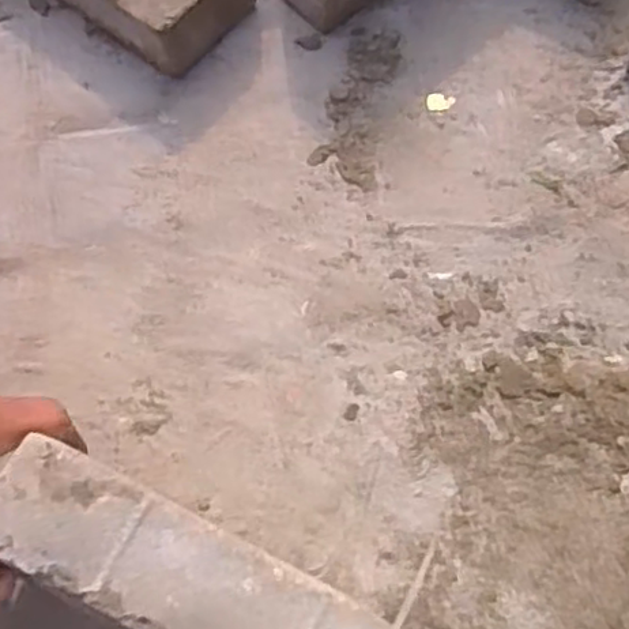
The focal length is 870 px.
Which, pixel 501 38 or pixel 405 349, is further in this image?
pixel 501 38

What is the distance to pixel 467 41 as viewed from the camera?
69.3 centimetres

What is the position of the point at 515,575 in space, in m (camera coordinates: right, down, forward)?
(0.126, 0.163, 0.546)

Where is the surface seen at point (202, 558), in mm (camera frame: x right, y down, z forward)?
(-55, 119, 432)

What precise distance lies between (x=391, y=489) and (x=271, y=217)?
0.21m

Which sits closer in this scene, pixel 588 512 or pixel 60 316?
pixel 588 512

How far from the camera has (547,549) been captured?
0.55 meters

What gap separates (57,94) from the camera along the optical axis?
681mm

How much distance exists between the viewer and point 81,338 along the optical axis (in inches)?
23.92

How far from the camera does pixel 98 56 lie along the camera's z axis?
692mm

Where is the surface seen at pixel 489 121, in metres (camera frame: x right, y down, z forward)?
(0.137, -0.151, 0.669)

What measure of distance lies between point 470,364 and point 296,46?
295 millimetres

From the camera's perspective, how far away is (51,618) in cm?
53.9

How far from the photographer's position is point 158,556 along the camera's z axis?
16.81 inches

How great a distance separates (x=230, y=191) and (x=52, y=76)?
17.8 cm

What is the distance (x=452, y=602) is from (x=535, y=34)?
1.454 feet

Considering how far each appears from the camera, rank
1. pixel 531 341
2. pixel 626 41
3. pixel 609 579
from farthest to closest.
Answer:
pixel 626 41 > pixel 531 341 > pixel 609 579

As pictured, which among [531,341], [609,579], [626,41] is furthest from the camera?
[626,41]

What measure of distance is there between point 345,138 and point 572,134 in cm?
17.6

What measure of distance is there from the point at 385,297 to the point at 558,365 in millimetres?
128

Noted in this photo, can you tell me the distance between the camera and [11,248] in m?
0.63

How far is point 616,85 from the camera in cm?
66.9
